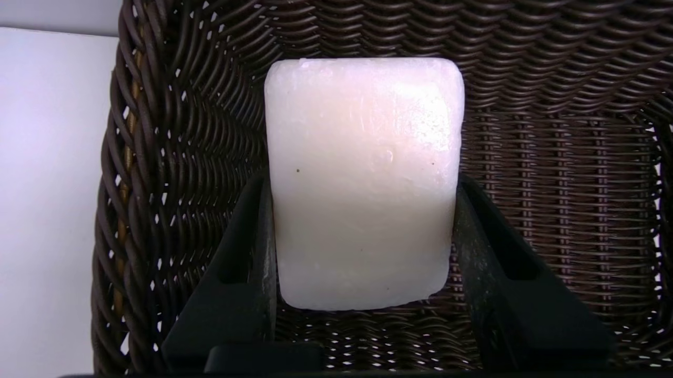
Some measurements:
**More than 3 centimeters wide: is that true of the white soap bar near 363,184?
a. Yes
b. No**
a

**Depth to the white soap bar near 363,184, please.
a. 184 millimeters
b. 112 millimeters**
b

